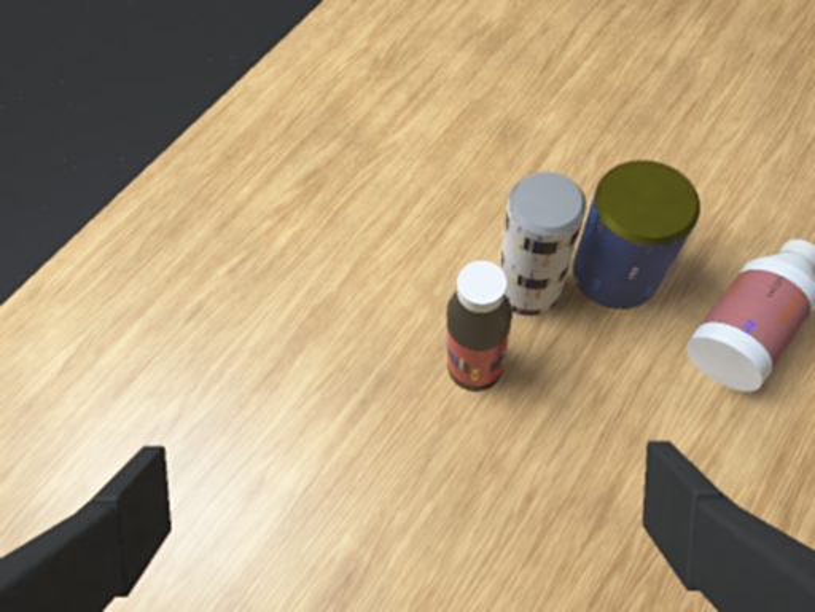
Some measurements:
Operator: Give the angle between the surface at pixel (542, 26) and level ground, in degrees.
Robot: about 0°
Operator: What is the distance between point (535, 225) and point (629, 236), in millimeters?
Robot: about 73 mm
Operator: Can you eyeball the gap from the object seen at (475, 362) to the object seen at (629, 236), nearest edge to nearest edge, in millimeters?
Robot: about 89 mm
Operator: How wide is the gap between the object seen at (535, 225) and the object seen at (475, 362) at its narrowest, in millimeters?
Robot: about 34 mm
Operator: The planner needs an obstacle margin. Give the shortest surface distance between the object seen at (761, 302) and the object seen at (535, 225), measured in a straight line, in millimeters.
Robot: about 103 mm
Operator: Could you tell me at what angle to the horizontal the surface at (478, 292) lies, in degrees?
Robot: about 1°
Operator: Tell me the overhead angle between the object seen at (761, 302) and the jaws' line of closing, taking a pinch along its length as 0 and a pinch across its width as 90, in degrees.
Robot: about 48°
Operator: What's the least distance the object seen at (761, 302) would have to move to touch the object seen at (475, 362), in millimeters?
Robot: about 139 mm
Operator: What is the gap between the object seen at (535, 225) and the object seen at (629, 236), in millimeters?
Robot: about 13 mm
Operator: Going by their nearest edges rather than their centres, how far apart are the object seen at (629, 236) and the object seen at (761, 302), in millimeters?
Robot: about 43 mm
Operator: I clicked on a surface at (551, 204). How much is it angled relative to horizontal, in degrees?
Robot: about 0°
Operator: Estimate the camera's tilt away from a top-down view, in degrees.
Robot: about 26°
